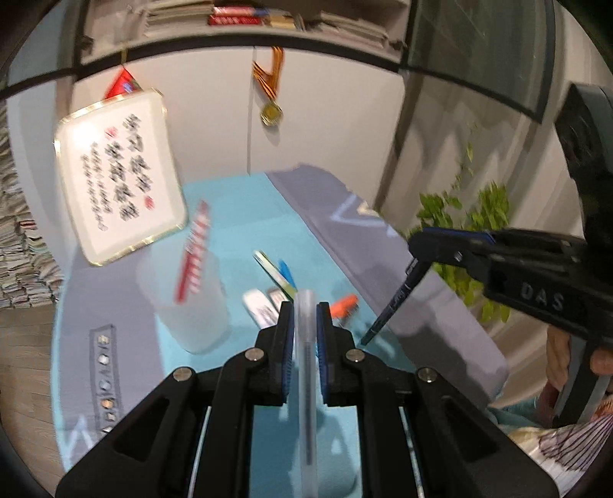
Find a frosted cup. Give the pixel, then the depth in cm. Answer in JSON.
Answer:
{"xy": [192, 307], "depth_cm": 16.0}

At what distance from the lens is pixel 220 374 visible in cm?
6.6

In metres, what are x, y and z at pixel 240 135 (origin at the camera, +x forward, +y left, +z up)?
(0.594, 0.192, 0.325)

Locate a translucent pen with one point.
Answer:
[307, 368]

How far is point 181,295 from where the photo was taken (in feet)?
0.655

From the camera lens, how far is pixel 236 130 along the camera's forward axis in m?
0.577

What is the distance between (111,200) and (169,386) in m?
0.339

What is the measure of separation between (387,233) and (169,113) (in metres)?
0.598

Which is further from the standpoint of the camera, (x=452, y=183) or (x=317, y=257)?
(x=452, y=183)

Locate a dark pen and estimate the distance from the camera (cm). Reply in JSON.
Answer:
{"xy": [393, 307], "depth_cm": 18.4}

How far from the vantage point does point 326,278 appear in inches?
12.35

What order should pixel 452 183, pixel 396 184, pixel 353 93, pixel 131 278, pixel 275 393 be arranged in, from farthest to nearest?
pixel 396 184, pixel 452 183, pixel 353 93, pixel 131 278, pixel 275 393

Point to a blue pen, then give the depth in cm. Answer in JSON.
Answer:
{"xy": [286, 273], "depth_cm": 30.3}

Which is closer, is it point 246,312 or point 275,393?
point 275,393

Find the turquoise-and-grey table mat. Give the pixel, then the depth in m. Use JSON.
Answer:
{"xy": [245, 218], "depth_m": 0.385}

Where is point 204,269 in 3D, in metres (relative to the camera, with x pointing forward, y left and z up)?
(0.197, 0.093, -0.018)

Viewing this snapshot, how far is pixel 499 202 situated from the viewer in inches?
20.94

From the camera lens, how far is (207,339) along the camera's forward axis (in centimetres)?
20.2

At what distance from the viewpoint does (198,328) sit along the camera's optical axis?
7.20 inches

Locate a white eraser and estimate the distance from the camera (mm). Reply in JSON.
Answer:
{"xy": [259, 307], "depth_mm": 247}

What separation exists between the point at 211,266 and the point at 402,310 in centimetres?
23.8

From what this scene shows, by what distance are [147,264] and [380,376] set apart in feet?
0.662

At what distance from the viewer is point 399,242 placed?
39.5 cm
